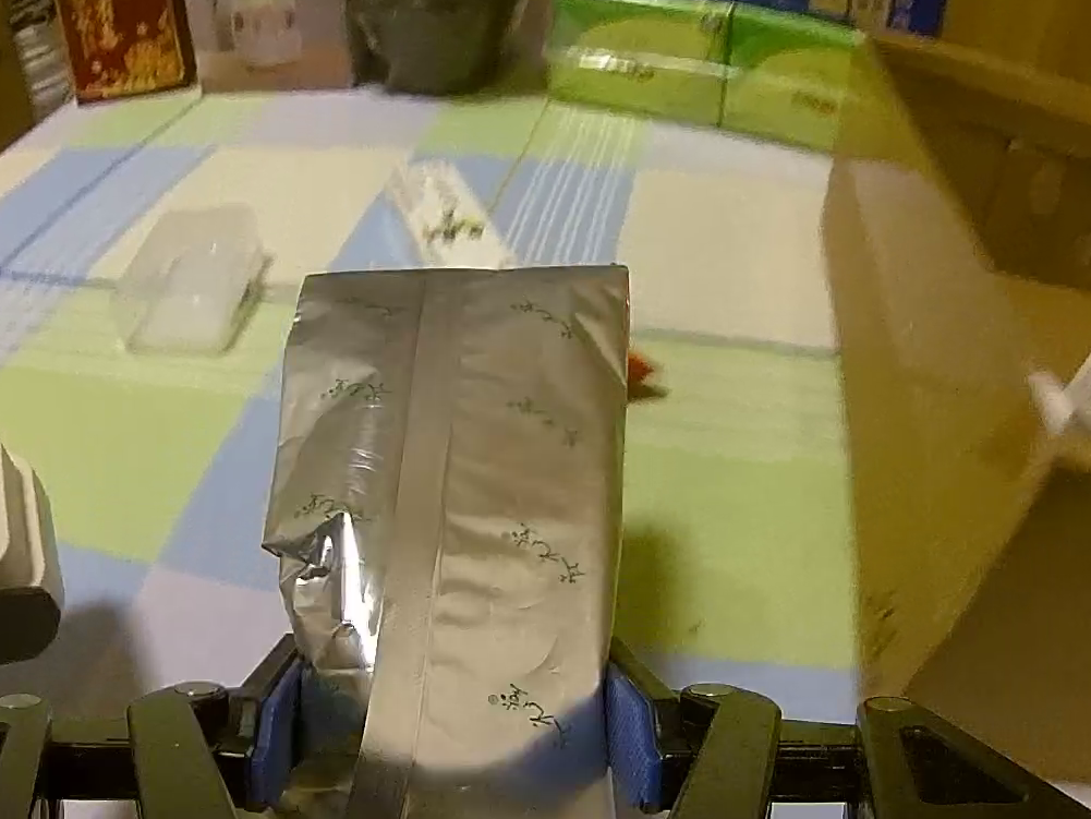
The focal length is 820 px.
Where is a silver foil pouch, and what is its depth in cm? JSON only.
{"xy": [455, 488], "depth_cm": 13.6}
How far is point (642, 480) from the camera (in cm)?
29.7
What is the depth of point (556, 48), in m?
0.523
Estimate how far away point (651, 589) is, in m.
0.261
